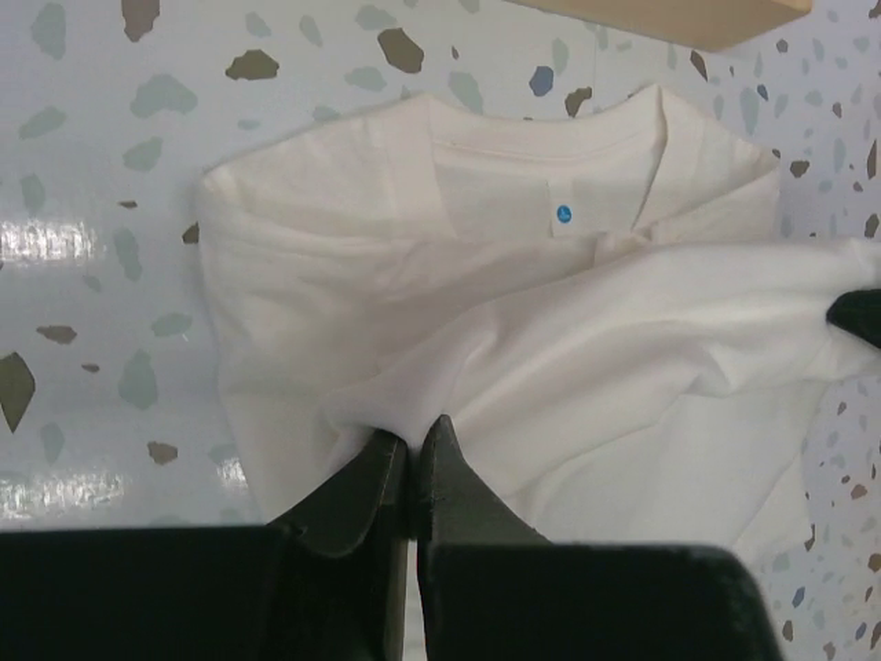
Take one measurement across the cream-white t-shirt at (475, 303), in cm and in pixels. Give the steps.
Physical size ≈ 27.2 cm
Edge pixels: (205, 280), (853, 337)
Size in the image = √((853 − 205)² + (337 − 280)²) = 651 px
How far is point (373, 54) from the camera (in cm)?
22.1
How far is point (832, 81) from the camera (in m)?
0.343
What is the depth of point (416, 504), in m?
0.089
